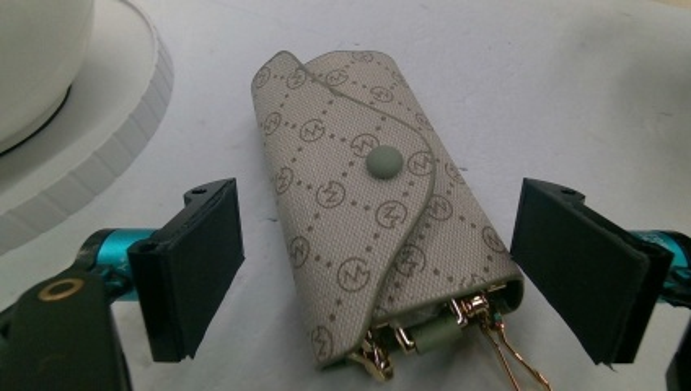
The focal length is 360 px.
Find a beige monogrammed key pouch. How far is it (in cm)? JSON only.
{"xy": [396, 250], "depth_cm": 8.8}
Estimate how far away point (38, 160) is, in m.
0.125
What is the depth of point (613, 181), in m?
0.136
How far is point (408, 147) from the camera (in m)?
0.102
